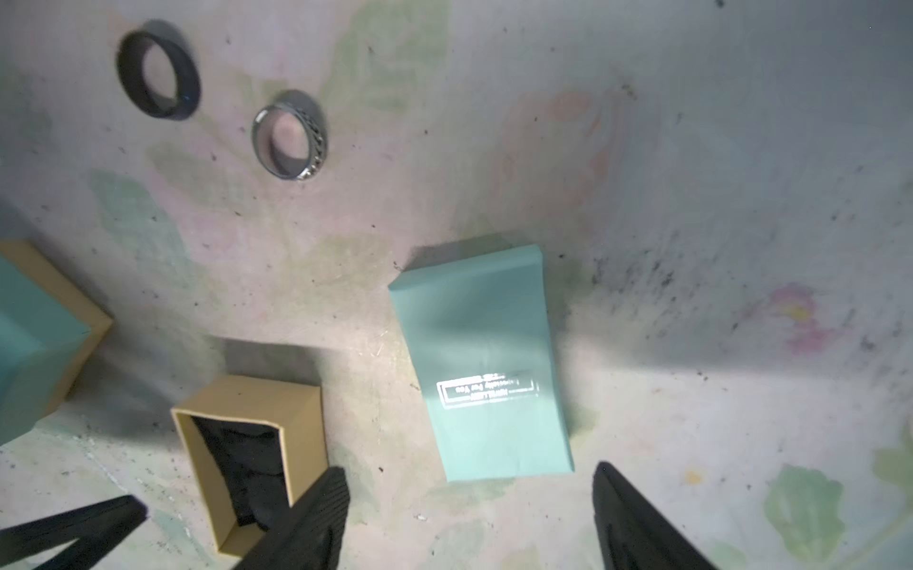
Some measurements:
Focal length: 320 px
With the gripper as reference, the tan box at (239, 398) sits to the left.
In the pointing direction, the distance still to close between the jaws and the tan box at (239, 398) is 0.039 m.
